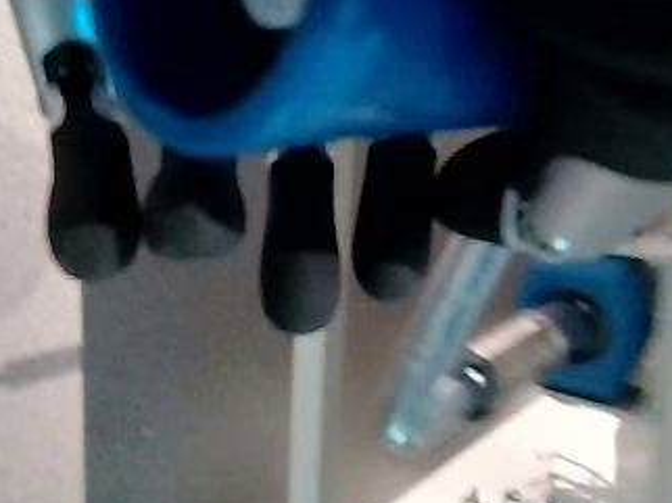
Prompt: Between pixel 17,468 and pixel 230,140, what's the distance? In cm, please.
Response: Around 53.2 cm, point to point.

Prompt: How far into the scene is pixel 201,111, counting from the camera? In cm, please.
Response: Its depth is about 7.4 cm.

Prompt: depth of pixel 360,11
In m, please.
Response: Roughly 0.063 m.

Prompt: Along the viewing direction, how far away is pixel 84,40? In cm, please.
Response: It's 11.2 cm away.

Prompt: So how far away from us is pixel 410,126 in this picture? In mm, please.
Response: It's about 81 mm away.

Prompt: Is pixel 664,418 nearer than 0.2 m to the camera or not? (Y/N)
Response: N

